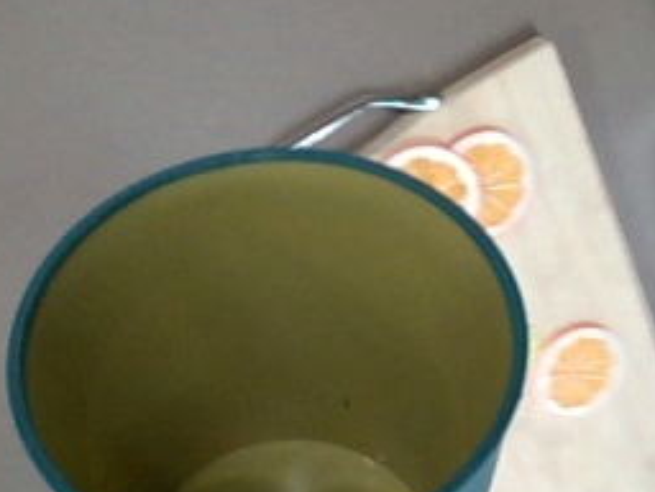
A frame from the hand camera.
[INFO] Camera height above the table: 477 mm
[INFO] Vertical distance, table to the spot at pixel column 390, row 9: 0 mm
